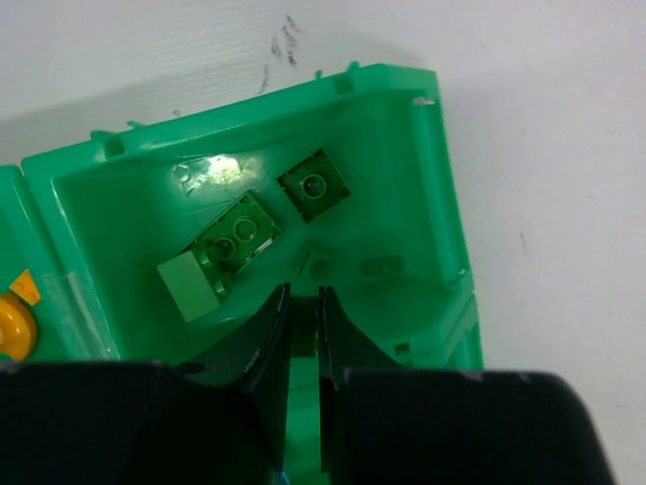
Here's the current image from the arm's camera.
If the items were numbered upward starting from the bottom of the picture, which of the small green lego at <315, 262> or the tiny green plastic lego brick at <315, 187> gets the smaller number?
the small green lego
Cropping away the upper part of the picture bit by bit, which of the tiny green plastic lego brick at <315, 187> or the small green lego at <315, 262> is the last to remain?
the small green lego
